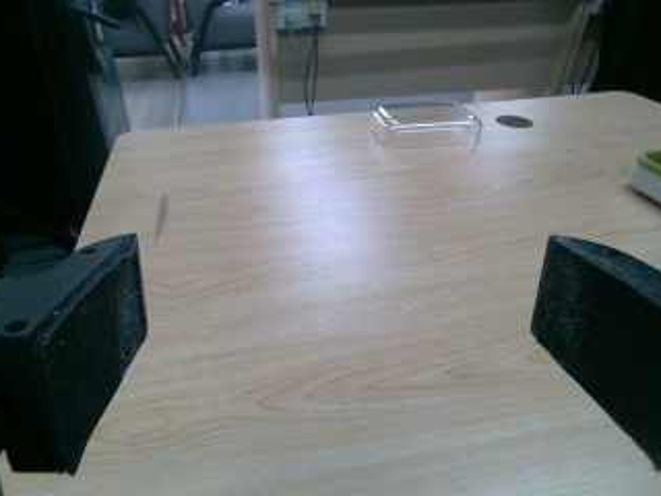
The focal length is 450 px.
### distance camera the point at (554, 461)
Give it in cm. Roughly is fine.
24

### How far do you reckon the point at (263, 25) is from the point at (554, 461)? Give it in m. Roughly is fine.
1.51

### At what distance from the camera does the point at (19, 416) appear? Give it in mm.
60

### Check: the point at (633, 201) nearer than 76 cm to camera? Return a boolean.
true

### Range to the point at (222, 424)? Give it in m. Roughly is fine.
0.25

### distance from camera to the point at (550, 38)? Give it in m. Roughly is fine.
1.59

